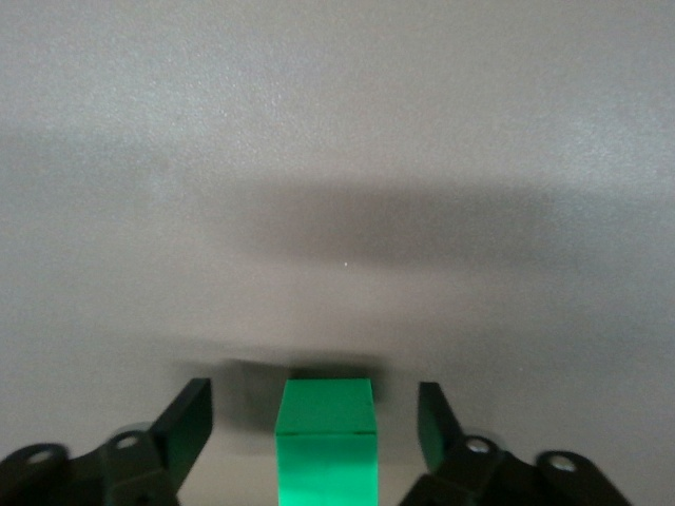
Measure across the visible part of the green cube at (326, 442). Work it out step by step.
Real size ≈ 3.0 cm
Edge pixels: (276, 442), (375, 442)
Size in pixels = 375 − 276 = 99 px
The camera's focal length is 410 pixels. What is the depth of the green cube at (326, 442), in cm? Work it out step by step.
Depth = focal length × real size ÷ size in pixels = 410 × 3.0 ÷ 99 = 12.4 cm
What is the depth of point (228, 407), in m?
0.161
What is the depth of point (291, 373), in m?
0.159
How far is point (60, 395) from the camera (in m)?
0.161
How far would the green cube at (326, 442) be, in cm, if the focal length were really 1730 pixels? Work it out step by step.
Depth = focal length × real size ÷ size in pixels = 1730 × 3.0 ÷ 99 = 52.4 cm
